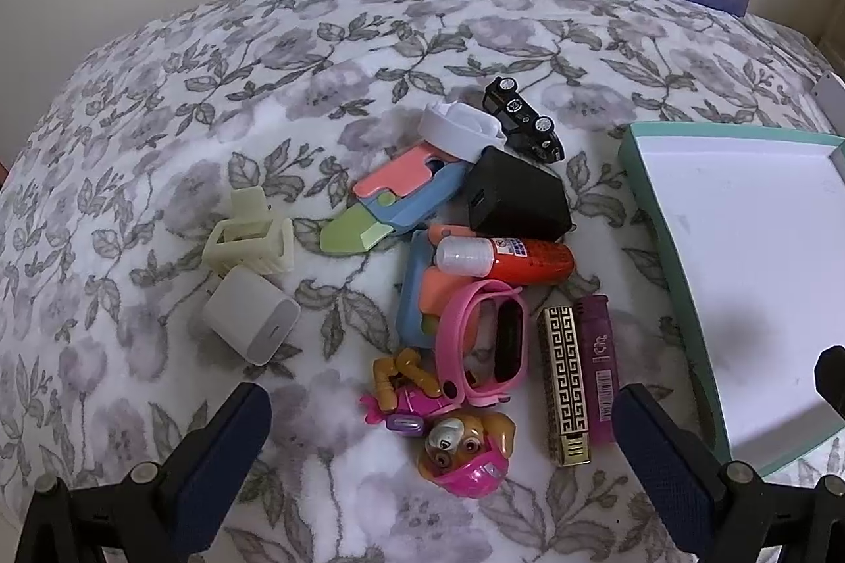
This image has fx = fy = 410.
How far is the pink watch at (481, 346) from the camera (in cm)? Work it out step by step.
True span ≈ 5.9 cm
Edges: (481, 281), (481, 406)
Span in pixels = 406 - 281 = 125 px
Distance = focal length × true span / span in pixels = 410 × 5.9 / 125 = 19.4 cm
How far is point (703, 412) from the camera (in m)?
0.18
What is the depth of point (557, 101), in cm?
28.6
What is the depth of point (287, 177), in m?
0.27
